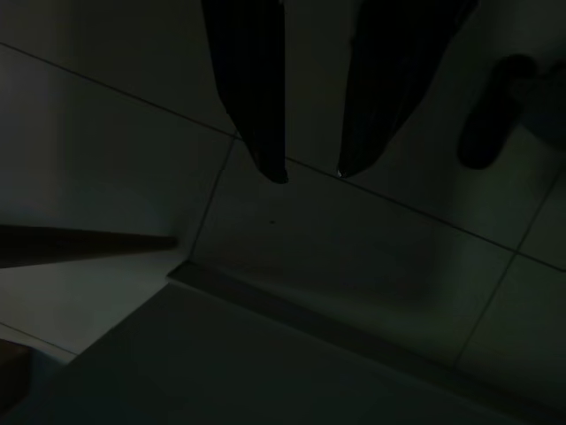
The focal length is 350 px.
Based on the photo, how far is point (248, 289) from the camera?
74.5cm

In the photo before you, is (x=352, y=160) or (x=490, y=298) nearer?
(x=352, y=160)

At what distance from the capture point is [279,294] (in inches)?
29.88

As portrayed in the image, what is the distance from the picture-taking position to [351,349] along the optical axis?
2.250ft

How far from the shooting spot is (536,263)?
2.226 ft

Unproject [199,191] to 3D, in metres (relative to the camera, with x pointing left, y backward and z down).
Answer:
(0.178, -0.739, -0.056)

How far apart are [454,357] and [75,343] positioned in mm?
883

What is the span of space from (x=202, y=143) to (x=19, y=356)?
70.1 centimetres

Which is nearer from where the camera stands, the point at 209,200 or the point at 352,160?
the point at 352,160

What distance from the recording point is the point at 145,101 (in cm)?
72.4

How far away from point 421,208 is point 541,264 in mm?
258

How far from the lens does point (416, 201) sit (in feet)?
2.25

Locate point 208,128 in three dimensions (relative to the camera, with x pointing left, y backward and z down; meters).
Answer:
(0.154, -0.713, -0.182)

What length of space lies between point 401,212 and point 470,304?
23.9 cm

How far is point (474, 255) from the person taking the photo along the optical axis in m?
0.69

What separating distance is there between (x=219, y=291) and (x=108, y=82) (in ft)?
1.64

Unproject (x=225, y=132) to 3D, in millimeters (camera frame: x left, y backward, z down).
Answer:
(118, -711, -174)

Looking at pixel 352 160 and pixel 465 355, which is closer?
pixel 352 160

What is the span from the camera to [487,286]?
2.293ft

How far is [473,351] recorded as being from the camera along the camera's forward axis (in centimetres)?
73.1

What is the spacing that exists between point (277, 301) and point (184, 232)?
0.819 ft
